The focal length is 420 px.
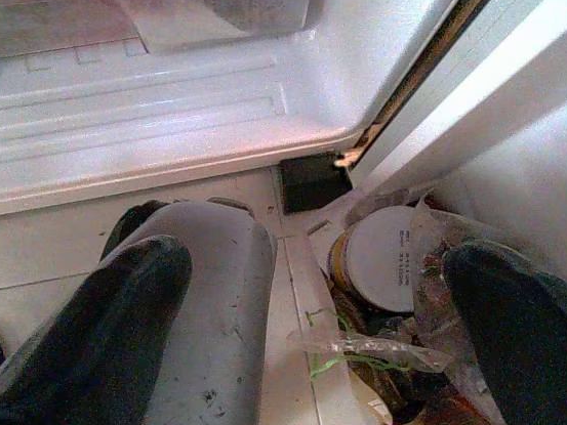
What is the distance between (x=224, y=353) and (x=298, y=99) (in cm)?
31.3

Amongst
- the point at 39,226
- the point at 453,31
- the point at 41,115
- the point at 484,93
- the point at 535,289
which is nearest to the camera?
the point at 535,289

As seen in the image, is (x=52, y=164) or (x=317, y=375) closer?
(x=52, y=164)

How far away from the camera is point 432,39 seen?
0.798 feet

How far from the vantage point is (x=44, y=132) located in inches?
14.75

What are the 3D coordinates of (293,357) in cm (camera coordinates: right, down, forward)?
(1.3, 17.8, 50.5)

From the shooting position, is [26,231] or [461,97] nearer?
[461,97]

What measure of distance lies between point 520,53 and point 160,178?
34.0 centimetres

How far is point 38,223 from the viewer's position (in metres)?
0.483

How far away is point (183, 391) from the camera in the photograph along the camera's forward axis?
9.6 cm

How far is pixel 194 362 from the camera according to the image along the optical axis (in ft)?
0.340

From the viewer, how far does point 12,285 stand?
49.9 cm

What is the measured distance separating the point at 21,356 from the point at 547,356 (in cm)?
8.3

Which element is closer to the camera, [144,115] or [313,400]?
[144,115]

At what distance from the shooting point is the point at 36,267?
1.637 feet

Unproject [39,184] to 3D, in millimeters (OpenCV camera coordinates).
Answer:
(-224, -25, 381)

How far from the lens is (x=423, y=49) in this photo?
0.834 feet

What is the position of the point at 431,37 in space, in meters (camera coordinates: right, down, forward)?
(0.085, -0.101, 0.237)

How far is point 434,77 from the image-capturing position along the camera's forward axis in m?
0.233

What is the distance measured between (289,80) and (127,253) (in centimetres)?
33.3

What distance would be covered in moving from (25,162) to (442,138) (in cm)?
35.3

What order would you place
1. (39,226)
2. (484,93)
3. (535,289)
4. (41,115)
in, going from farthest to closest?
(39,226) → (41,115) → (484,93) → (535,289)

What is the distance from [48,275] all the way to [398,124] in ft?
1.455
